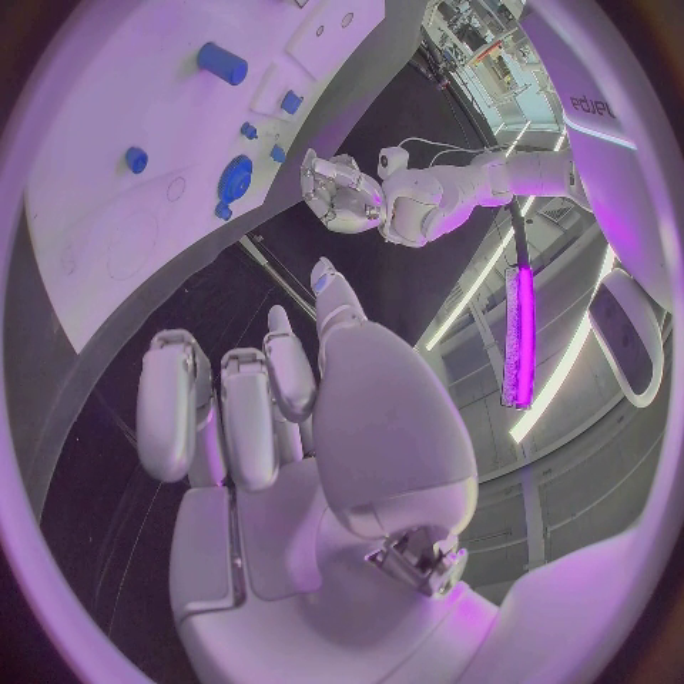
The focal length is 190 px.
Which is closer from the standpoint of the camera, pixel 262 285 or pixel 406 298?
pixel 262 285

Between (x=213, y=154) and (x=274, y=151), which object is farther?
(x=274, y=151)

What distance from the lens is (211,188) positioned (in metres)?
0.19

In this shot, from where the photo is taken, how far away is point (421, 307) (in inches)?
53.35

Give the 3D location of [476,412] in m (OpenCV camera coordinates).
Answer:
(2.031, 0.818, 2.261)

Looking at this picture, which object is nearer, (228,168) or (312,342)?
(228,168)

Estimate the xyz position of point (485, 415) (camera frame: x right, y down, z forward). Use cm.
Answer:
(212.0, 83.7, 216.4)

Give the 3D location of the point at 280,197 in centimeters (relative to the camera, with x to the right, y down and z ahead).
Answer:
(-15.5, -32.3, 46.8)

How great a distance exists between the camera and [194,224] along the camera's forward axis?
20.6 cm

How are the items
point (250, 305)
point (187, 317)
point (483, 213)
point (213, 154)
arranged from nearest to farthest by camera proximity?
point (213, 154), point (187, 317), point (250, 305), point (483, 213)

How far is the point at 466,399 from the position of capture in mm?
2406

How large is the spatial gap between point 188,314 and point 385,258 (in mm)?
1108

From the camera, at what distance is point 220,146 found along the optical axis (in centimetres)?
15.2

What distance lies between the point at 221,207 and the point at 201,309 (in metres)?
0.55

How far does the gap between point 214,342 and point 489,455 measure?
3.12 m

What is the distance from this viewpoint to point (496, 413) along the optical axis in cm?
205.0

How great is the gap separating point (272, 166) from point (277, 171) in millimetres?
37

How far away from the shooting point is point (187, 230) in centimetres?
19.8

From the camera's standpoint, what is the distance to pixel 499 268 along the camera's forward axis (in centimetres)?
227.2

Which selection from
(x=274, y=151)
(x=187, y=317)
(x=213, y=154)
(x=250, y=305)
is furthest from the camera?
(x=250, y=305)

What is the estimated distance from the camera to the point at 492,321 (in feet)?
7.50

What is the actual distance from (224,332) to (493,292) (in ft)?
10.89

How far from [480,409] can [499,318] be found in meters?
1.11
